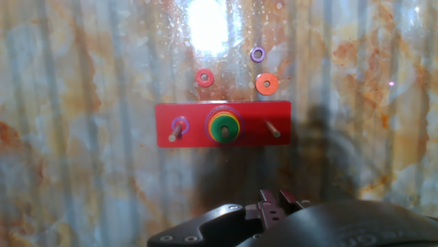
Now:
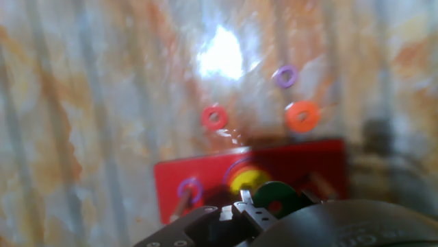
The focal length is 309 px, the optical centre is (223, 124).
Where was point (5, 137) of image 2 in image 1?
[42, 73]
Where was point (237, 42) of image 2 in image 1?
[225, 25]
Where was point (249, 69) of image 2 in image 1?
[232, 46]
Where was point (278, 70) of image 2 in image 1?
[253, 49]
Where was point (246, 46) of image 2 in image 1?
[232, 29]
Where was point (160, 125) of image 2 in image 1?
[163, 78]
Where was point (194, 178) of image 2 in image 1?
[184, 117]
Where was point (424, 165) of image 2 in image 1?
[343, 128]
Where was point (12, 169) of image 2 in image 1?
[46, 98]
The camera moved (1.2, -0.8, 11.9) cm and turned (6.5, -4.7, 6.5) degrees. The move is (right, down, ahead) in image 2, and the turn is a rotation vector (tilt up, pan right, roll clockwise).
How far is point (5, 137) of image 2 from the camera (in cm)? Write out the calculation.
Same point in image 1: (42, 73)
Lens distortion: small
Corrected for the turn = (42, 73) rotated by (-6.5, 4.7, -6.5) degrees = (73, 128)
Parallax in x = 73 - 5 = 68 px
Pixels from centre = 73 - 223 = -150 px
Depth = (focal length × move right - pixels from centre × move ahead) / parallax = (309 × 1.2 - (-150) × 11.9) / 68 = (370.8 - (-1785)) / 68 = 2155.8 / 68 = 31.7 cm
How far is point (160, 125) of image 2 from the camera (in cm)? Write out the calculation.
Same point in image 1: (163, 78)
Lens distortion: small
Corrected for the turn = (163, 78) rotated by (-6.5, 4.7, -6.5) degrees = (187, 119)
Parallax in x = 187 - 160 = 27 px
Pixels from centre = 187 - 223 = -36 px
Depth = (focal length × move right - pixels from centre × move ahead) / parallax = (309 × 1.2 - (-36) × 11.9) / 27 = (370.8 - (-428.4)) / 27 = 799.2 / 27 = 29.6 cm
